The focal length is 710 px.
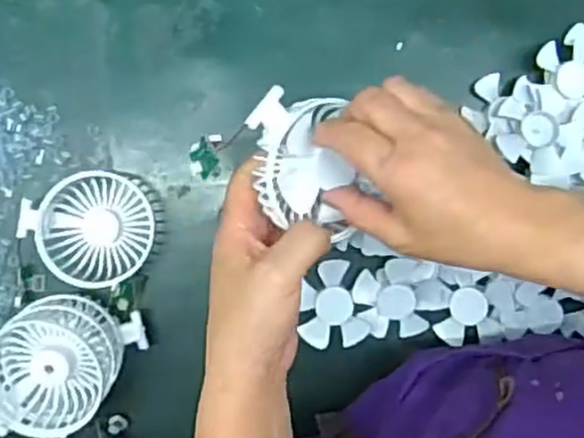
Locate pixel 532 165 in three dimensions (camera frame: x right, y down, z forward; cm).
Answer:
(20.1, -4.5, 57.8)

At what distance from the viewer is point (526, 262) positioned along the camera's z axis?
380 millimetres

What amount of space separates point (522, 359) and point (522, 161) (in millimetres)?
172

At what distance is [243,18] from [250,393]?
33.1 cm

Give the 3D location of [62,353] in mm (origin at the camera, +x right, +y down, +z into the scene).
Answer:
(-167, 96, 558)

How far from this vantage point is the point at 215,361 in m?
0.413

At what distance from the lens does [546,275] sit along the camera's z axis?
38.1 cm

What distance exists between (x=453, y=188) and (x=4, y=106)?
39.8cm

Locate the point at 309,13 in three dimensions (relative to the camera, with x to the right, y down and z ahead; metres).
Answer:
(0.016, -0.178, 0.599)

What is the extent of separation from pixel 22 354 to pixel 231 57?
283 millimetres

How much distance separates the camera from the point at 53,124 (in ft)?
1.984

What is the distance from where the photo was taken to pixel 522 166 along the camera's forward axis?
578 mm

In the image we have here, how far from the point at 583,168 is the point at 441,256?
0.829 feet

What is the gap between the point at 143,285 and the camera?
61.8 cm

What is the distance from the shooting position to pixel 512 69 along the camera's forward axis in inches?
23.41

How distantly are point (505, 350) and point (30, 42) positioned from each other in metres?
0.449

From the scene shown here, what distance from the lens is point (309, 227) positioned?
41.6cm

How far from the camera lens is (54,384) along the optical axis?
55.8 cm
